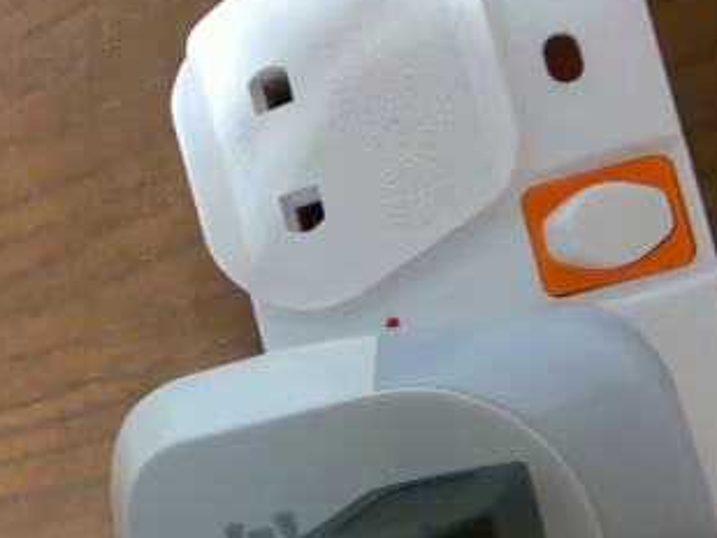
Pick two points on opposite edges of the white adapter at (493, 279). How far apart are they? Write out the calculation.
Real span ≈ 6.3 cm
Endpoints: (266, 340), (703, 223)
Span in pixels = √((703 - 266)² + (340 - 223)²) = 452 px
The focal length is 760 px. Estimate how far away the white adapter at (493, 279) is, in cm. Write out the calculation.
Distance from the camera = focal length × real span / span in pixels = 760 × 6.3 / 452 = 10.6 cm
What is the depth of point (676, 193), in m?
0.101
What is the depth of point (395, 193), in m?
0.103
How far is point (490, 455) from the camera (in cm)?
7.3
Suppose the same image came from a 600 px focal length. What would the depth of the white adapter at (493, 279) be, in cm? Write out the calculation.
Distance from the camera = focal length × real span / span in pixels = 600 × 6.3 / 452 = 8.4 cm
